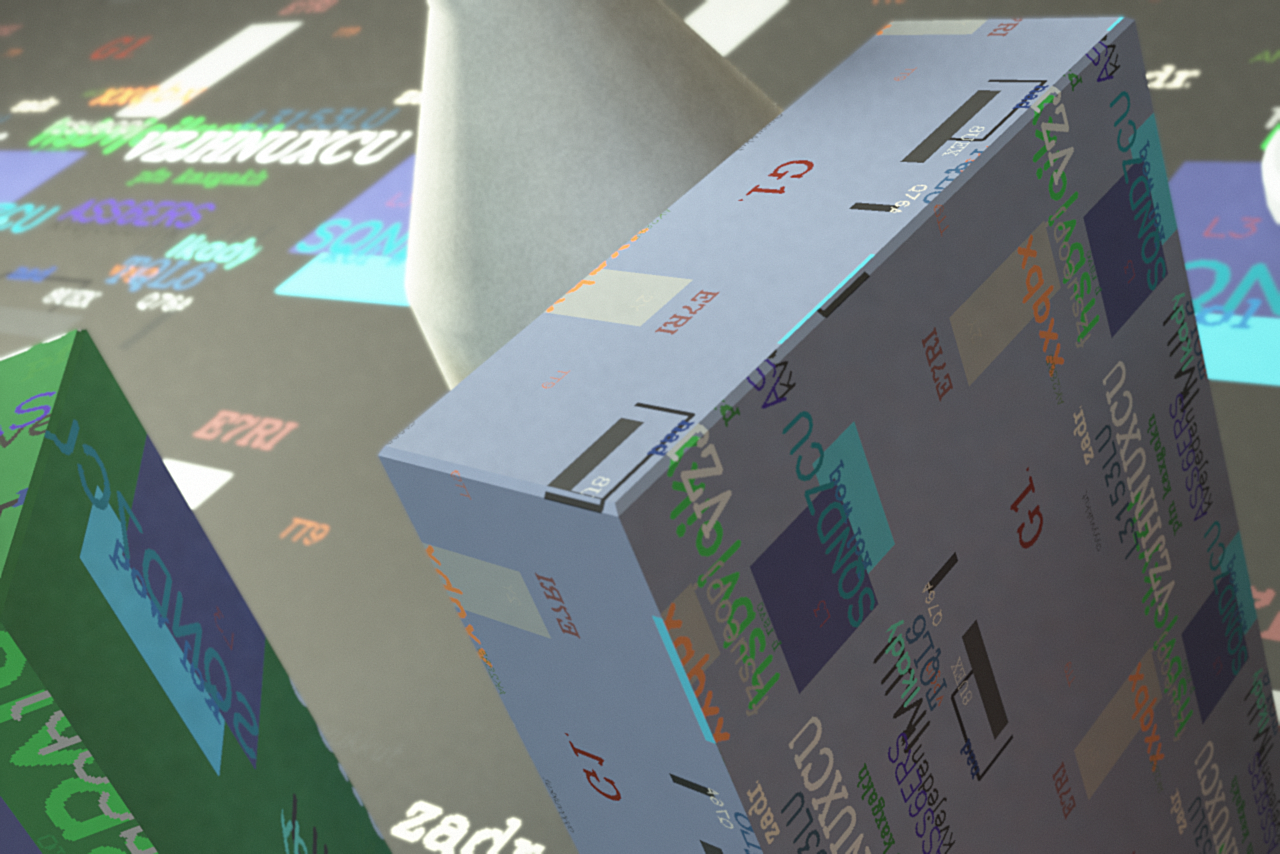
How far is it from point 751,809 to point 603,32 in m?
0.12

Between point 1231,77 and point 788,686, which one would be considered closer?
point 788,686

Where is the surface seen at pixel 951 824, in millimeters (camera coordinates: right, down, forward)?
(36, 46, 206)

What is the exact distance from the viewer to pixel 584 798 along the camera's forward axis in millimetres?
203

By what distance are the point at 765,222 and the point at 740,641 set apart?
49 mm

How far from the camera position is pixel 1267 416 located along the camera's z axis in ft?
1.34

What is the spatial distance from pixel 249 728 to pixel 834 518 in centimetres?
9.8

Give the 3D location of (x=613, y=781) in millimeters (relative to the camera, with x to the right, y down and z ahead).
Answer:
(-3, 39, 194)

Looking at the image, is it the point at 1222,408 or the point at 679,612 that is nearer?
the point at 679,612

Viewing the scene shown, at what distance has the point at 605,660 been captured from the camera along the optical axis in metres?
0.18

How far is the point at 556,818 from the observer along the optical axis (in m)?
0.38

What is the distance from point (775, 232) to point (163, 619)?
92mm

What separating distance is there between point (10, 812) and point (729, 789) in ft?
0.25

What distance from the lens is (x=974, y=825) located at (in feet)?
0.69

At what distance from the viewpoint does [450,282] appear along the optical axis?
26.0cm

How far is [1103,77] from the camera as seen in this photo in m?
0.21

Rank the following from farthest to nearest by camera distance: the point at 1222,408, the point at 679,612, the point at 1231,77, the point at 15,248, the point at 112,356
the point at 15,248, the point at 112,356, the point at 1231,77, the point at 1222,408, the point at 679,612

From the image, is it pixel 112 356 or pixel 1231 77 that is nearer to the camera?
pixel 1231 77

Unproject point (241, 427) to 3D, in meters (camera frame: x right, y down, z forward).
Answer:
(-0.131, 0.000, 0.585)

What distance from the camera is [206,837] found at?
210mm

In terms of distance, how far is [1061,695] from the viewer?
219mm

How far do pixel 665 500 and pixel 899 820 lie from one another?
0.189ft

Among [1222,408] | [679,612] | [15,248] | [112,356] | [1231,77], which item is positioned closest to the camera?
[679,612]
